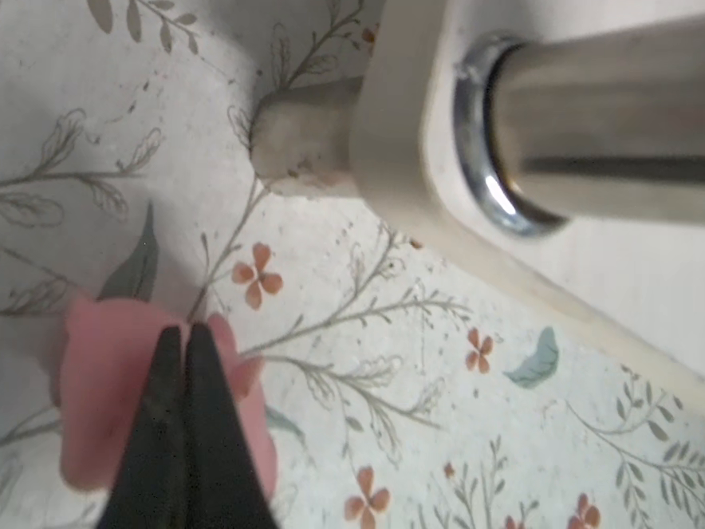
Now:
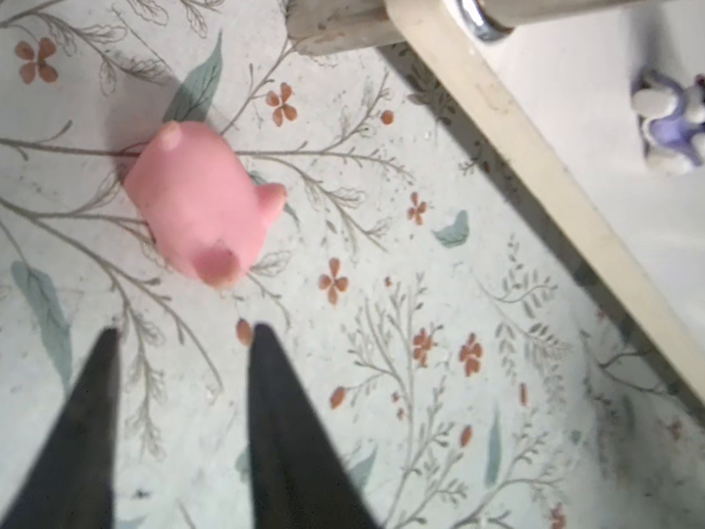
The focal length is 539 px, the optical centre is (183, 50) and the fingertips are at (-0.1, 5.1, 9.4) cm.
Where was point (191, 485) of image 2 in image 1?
out of view
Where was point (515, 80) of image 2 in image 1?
[592, 291]
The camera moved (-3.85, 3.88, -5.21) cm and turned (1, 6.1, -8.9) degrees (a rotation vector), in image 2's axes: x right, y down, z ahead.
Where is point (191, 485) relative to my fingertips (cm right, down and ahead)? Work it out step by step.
Same point in image 1: out of view, so can't triangulate
Depth ≈ 15.3 cm
Right of the camera ≈ 0.2 cm
Down from the camera ≈ 11.6 cm
From the fingertips = (right, down, depth) - fingertips = (0.2, 11.6, 15.3) - (-0.1, 5.1, 9.4) = (0.3, 6.5, 5.9) cm
If I closed now, would that point be between the fingertips? no
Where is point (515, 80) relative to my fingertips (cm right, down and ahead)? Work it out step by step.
Same point in image 1: (592, 291)
Lens distortion: small
With the camera's turn undone = (592, 291) rotated by (-1, -6.1, 8.9) degrees = (472, 339)
Shift in y = 339 - 80 = 259 px
Pixels from centre = 339 - 50 = 289 px
Depth = (focal length · move down - pixels from centre · move ahead) / shift = (539 · 3.88 - 289 · (-5.21)) / 259 = (2091.32 - (-1505.69)) / 259 = 3597.01 / 259 = 13.9 cm
Right of the camera = (x - centre x) · depth / focal length = (515 - 183) · 13.9 / 539 = 8.6 cm
Down from the camera = (y - centre y) · depth / focal length = (80 - 50) · 13.9 / 539 = 0.8 cm
From the fingertips = (right, down, depth) - fingertips = (8.6, 0.8, 13.9) - (-0.1, 5.1, 9.4) = (8.7, -4.3, 4.5) cm
If I closed now, would that point be between the fingertips? no
